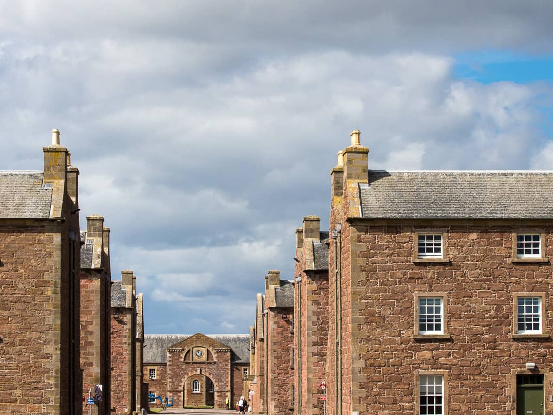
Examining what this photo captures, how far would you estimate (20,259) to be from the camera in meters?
42.6

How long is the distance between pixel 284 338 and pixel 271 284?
5.66 m

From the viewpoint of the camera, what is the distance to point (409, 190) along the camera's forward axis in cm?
4474

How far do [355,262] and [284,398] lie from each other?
1323 inches

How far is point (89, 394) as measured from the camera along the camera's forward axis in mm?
52189

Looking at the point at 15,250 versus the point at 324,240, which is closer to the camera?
the point at 15,250

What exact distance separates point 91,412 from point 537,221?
875 inches

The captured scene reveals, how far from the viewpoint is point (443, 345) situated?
4335 centimetres

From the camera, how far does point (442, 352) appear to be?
43325 millimetres

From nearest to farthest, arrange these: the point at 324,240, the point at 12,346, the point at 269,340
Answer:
the point at 12,346
the point at 324,240
the point at 269,340

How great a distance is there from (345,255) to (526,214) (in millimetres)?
7174

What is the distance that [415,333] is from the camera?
43.3 meters

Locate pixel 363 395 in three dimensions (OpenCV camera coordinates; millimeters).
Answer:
(3262, 7072, 42773)

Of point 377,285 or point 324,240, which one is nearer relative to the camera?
point 377,285

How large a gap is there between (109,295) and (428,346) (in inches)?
931

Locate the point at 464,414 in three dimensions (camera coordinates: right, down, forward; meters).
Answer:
(7.08, 7.78, 43.12)

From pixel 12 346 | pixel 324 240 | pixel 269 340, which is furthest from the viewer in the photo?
pixel 269 340

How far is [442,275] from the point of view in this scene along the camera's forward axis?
4359 cm

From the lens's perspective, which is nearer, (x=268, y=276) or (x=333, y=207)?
(x=333, y=207)

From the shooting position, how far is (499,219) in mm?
43790

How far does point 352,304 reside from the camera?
141 feet

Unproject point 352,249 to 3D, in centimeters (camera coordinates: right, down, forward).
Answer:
(289, 159, 4322)

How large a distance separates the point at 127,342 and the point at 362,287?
31107 millimetres
